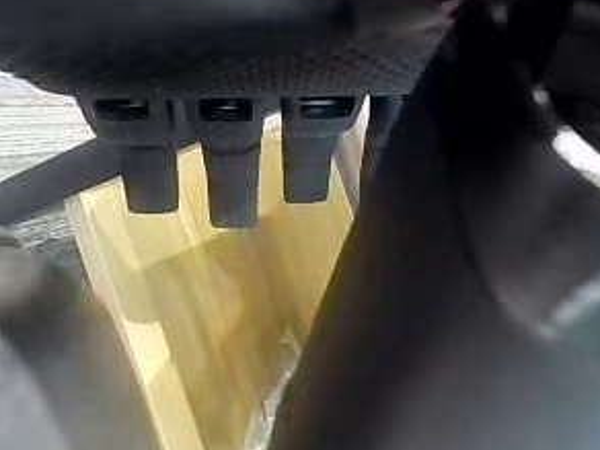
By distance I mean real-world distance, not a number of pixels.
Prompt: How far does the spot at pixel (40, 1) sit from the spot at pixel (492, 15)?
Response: 4 cm.

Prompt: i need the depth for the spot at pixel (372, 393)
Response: 7 cm.

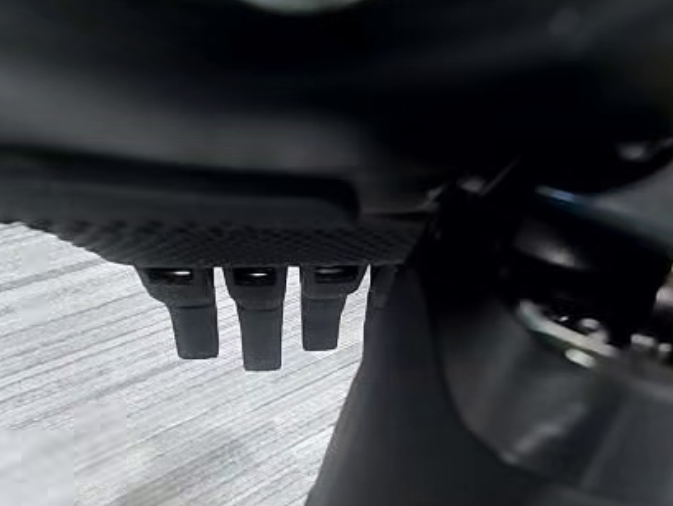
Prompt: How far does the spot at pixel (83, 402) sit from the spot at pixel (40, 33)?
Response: 57 cm.

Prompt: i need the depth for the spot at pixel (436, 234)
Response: 7 cm.

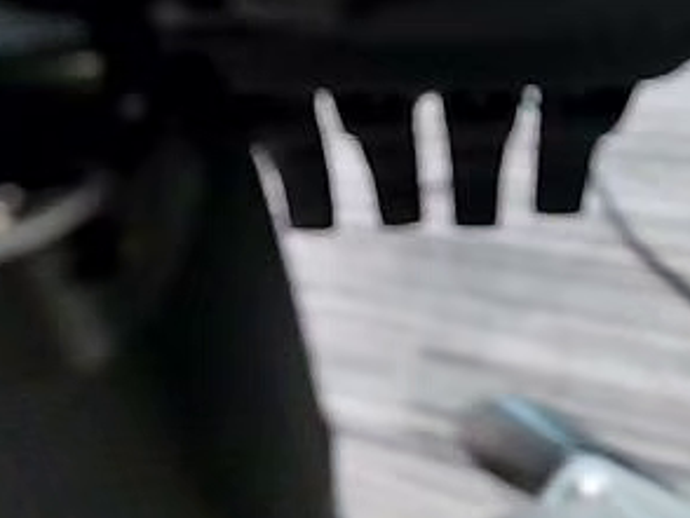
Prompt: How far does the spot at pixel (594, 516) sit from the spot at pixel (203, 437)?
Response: 17 cm.

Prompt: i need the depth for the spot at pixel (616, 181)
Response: 62 cm.

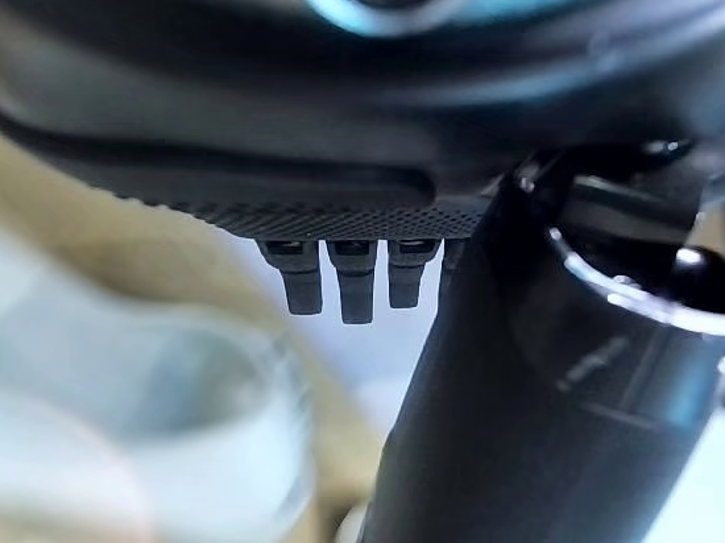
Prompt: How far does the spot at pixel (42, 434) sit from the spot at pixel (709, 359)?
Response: 22 cm.

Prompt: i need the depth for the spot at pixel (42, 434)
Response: 17 cm.

